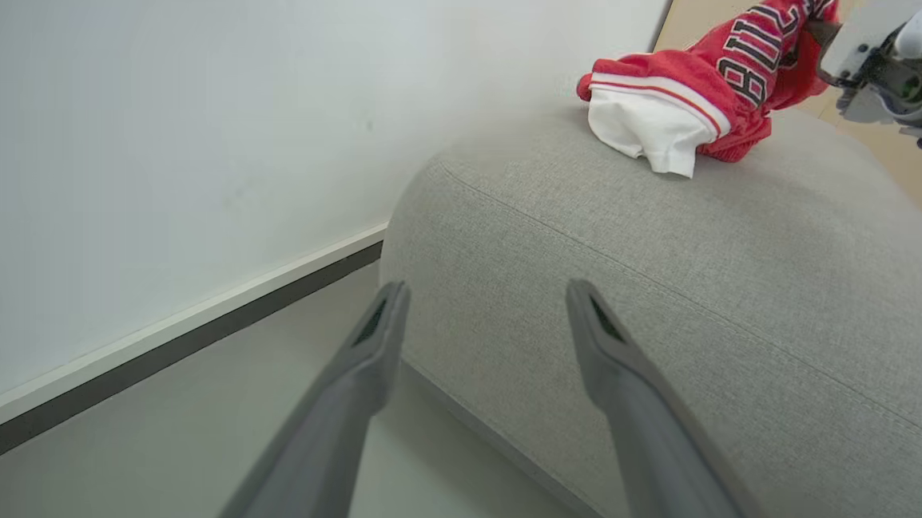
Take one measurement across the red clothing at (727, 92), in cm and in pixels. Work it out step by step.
Physical size ≈ 12.1 cm
Edge pixels: (704, 35), (750, 149)
Apparent size = √((750 - 704)² + (149 - 35)²) = 123 px
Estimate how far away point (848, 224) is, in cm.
33.2
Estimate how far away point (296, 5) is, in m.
0.410
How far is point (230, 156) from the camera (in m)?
0.435
